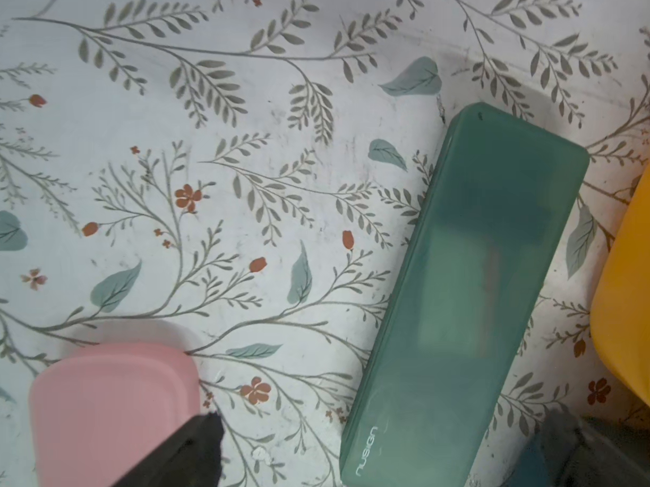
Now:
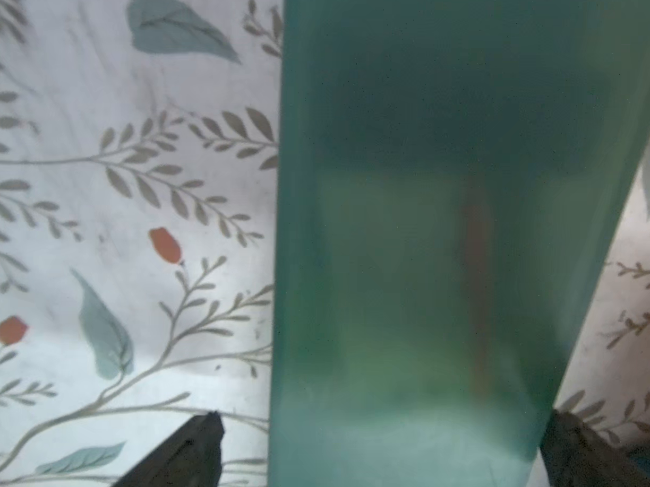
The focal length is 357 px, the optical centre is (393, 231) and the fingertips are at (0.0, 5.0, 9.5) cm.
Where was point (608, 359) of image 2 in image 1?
[546, 355]
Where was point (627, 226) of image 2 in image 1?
[559, 281]
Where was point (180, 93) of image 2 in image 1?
[379, 177]
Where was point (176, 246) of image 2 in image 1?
[352, 241]
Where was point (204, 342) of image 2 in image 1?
[346, 293]
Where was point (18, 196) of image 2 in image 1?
[294, 202]
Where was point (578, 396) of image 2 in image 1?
[529, 375]
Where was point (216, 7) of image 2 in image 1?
[404, 150]
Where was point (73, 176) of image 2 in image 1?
[321, 199]
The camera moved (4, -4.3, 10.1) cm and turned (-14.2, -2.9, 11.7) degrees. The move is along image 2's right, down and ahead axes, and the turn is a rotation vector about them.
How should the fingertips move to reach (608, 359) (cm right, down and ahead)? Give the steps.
In image 1: (546, 355)
Lens distortion: small
Without the rotation = (546, 355) rotated by (14.2, 2.9, -11.7) degrees = (574, 230)
Shift in y = 230 - 359 = -129 px
Pixels from centre = 230 - 231 = -1 px
Depth = (focal length × move down - pixels from centre × move ahead) / shift = (357 × (-4.3) - (-1) × 10.1) / (-129) = (-1535.1 - (-10.1)) / (-129) = -1525 / (-129) = 11.8 cm
Right of the camera ≈ 7.1 cm
Down from the camera ≈ 4.0 cm
Offset = (right, down, depth) - fingertips = (7.1, 4.0, 11.8) - (0.0, 5.0, 9.5) = (7.1, -1.0, 2.3) cm
Would the fingertips close on that exact spot? no
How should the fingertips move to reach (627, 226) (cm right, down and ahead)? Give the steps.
In image 1: (559, 281)
Lens distortion: small, but non-square pixels can throw off triangulation
Depth ≈ 9.8 cm
Right of the camera = (x - centre x) × depth / focal length = (627 - 393) × 9.8 / 357 = 6.4 cm
Down from the camera = (y - centre y) × depth / focal length = (226 - 231) × 9.8 / 357 = -0.1 cm
Offset = (right, down, depth) - fingertips = (6.4, -0.1, 9.8) - (0.0, 5.0, 9.5) = (6.4, -5.1, 0.3) cm
Would the fingertips close on that exact spot? no
